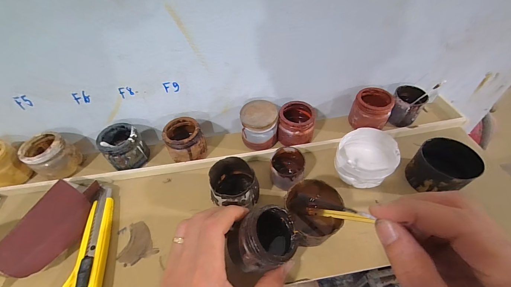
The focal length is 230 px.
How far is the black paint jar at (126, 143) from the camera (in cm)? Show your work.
Edges: (108, 125), (140, 167)
Actual span ~ 8.0 cm
Apparent span = sqrt((140 - 108)**2 + (167 - 125)**2) = 53 px
Distance = focal length * actual span / apparent span = 230 * 8.0 / 53 = 34.7 cm
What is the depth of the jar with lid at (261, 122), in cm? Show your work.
Edges: (258, 99), (258, 150)
Actual span ~ 7.9 cm
Apparent span = 150 - 99 = 51 px
Distance = focal length * actual span / apparent span = 230 * 7.9 / 51 = 35.6 cm
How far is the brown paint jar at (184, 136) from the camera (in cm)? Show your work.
Edges: (184, 116), (184, 162)
Actual span ~ 6.9 cm
Apparent span = 162 - 116 = 46 px
Distance = focal length * actual span / apparent span = 230 * 6.9 / 46 = 34.5 cm
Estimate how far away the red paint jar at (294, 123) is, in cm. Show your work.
Edges: (296, 100), (296, 145)
Actual span ~ 6.9 cm
Apparent span = 145 - 100 = 45 px
Distance = focal length * actual span / apparent span = 230 * 6.9 / 45 = 35.3 cm
